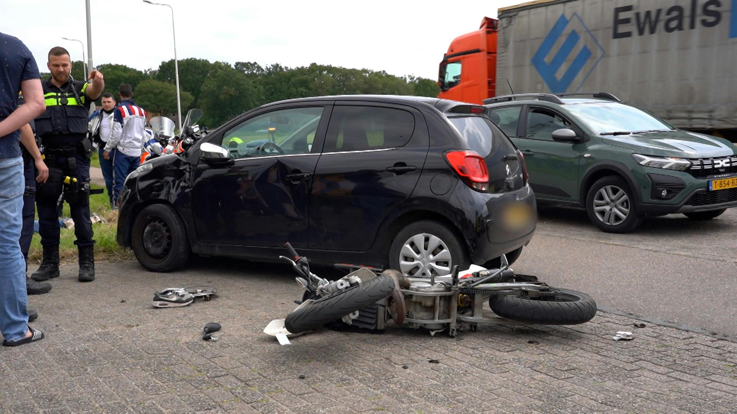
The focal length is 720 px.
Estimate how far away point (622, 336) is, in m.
4.738
